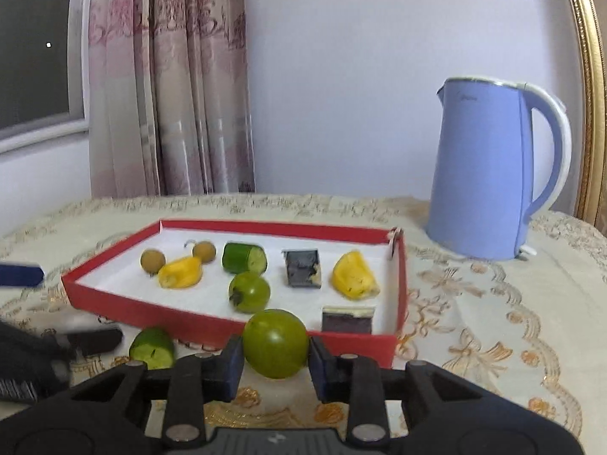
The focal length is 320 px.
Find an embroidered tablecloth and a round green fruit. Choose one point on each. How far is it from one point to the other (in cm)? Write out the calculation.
Embroidered tablecloth: at (498, 318), depth ≈ 23.3 cm
Round green fruit: at (274, 343), depth ≈ 13.0 cm
Offset in the image plane ≈ 20.3 cm
Depth offset = 23.3 − 13.0 = 10.3 cm
Total distance = √(offset in the image plane² + depth offset²) = √(20.3² + 10.3²) = 22.8 cm
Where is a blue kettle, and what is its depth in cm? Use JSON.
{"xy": [493, 174], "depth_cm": 30.8}
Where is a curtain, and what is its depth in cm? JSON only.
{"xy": [170, 101], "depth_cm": 89.7}
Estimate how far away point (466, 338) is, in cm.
21.6
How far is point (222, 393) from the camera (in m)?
0.089
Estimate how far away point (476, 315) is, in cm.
24.2
